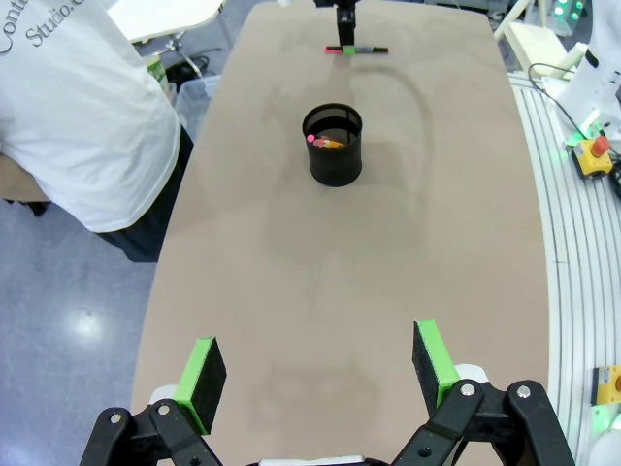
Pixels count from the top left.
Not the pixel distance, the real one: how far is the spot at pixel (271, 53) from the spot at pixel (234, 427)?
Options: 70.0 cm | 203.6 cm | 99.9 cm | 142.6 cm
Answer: 70.0 cm
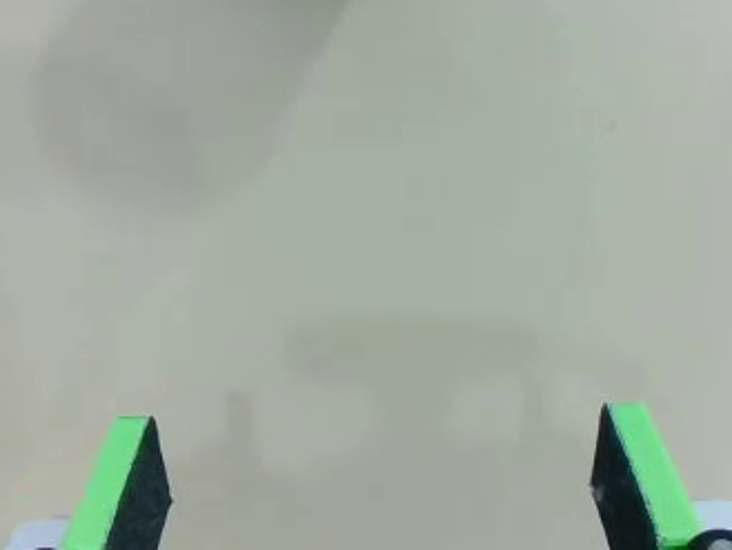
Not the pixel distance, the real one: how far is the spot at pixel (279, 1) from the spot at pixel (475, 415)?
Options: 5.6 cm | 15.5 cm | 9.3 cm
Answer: 15.5 cm
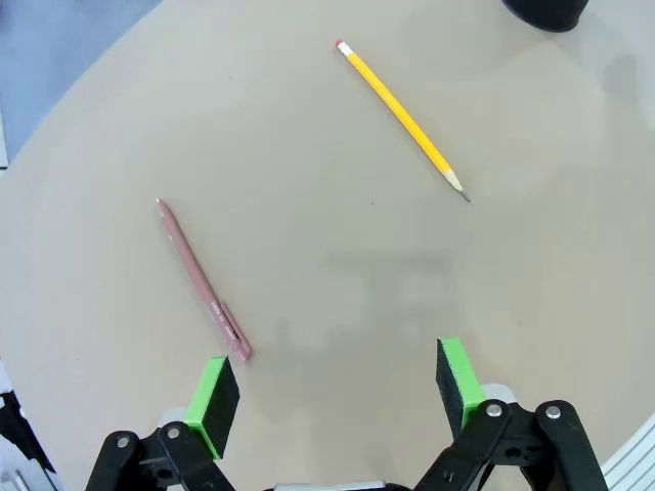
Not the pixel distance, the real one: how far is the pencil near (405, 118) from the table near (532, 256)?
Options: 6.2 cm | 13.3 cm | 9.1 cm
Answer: 13.3 cm
